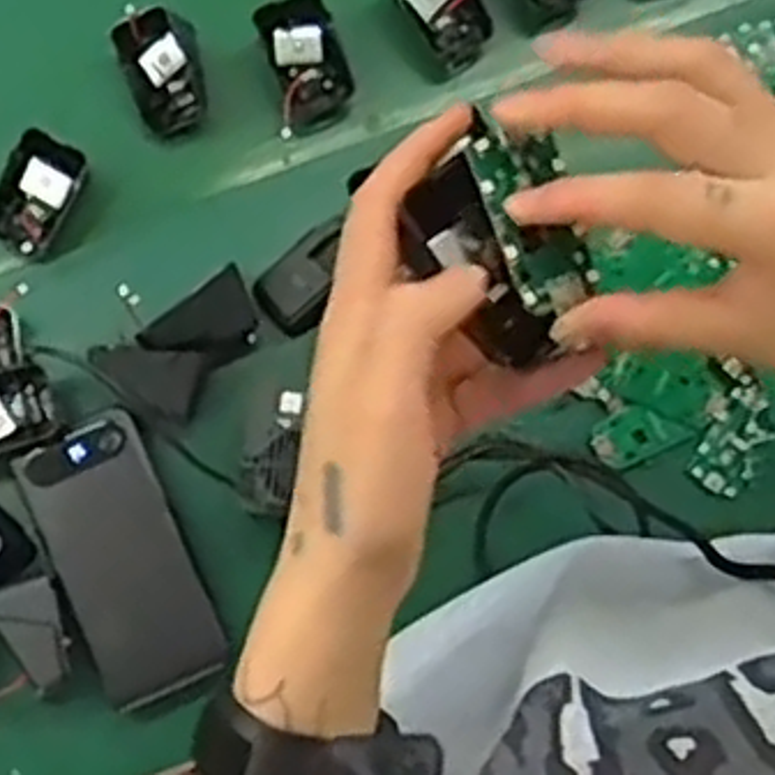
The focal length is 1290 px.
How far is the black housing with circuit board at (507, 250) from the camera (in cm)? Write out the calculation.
Edges: (489, 115), (489, 360)
Physical span: about 8.0 cm
Apparent span = 360 - 115 = 245 px
Distance = focal length * physical span / apparent span = 1290 * 8.0 / 245 = 42.1 cm
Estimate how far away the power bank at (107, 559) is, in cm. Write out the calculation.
Edges: (68, 432), (178, 691)
Physical span: about 15.3 cm
Apparent span = sqrt((178 - 68)^2 + (691 - 432)^2) = 281 px
Distance = focal length * physical span / apparent span = 1290 * 15.3 / 281 = 70.2 cm
